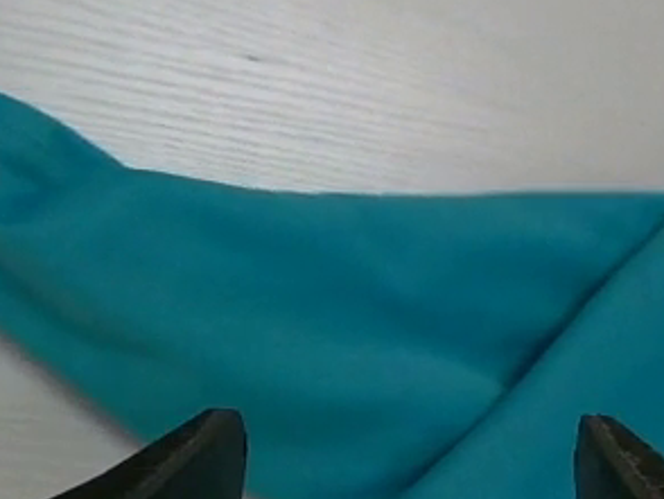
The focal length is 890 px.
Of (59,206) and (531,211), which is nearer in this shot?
(59,206)

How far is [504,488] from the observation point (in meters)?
0.275

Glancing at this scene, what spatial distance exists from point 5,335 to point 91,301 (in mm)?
25

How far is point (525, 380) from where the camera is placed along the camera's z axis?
0.925 feet

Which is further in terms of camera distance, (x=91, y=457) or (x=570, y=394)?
(x=570, y=394)

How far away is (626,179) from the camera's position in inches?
11.91

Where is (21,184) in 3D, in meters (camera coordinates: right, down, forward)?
(-0.083, -0.017, 0.252)

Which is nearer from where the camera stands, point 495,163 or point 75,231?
point 75,231

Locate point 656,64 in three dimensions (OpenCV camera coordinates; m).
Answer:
(0.115, -0.066, 0.310)

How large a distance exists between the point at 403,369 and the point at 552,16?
13.0 centimetres

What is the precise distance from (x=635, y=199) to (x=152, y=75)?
16.3 cm

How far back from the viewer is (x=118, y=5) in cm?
26.8

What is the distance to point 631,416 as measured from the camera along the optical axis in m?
0.290

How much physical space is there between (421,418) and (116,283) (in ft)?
0.326

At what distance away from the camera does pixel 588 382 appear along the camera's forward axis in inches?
11.25

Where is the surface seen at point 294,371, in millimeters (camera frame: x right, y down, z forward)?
(-11, 37, 266)

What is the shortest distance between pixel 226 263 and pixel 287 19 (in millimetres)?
77

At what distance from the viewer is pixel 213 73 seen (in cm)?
27.2

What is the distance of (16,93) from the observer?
259 millimetres

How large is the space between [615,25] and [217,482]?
0.234 metres

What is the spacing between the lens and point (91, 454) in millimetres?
253
